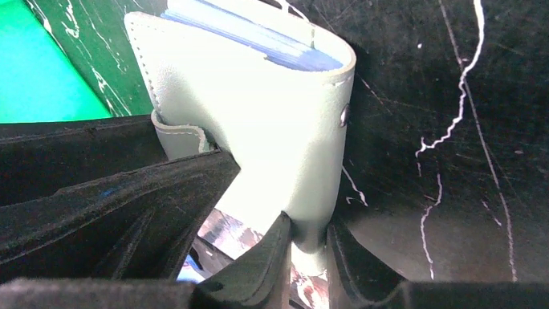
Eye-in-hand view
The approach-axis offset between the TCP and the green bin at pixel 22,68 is 127 mm.
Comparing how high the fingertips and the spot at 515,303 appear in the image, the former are higher.
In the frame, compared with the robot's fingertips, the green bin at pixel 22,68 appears higher.
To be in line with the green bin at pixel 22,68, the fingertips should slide 189 mm to the left.
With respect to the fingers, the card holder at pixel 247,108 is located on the left.
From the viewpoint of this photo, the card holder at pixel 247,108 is 107 mm away.
